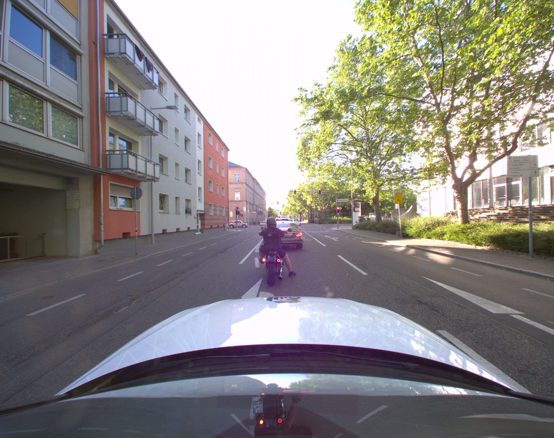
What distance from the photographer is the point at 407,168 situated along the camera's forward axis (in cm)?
2052

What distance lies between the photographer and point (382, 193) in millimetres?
22044

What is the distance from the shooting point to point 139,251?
10.6 m

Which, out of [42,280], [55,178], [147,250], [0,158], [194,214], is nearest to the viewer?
[42,280]

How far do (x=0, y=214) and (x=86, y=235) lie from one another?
3926 millimetres

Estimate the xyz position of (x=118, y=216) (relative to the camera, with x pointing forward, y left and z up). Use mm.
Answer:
(10686, 8371, 50)

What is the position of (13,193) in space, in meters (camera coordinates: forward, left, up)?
(9.09, 11.74, 1.07)

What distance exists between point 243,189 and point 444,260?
44.4 meters

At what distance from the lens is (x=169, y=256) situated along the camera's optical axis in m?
9.34

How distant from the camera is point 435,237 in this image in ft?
39.7

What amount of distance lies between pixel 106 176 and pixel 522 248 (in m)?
17.8

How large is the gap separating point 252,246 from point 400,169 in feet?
56.5

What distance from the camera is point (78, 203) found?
888 centimetres

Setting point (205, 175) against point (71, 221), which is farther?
point (205, 175)

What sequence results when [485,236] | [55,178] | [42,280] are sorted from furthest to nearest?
[485,236]
[55,178]
[42,280]

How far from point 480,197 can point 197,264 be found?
111ft

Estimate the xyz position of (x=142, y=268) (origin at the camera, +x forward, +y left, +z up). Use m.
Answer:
(7.13, 4.76, -1.71)

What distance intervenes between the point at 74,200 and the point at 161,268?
5785 mm

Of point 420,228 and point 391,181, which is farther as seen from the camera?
point 391,181

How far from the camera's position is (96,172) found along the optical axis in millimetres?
8751

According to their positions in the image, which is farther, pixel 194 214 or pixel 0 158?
pixel 194 214

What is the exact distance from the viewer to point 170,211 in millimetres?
15530

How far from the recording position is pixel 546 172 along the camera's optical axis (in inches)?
703
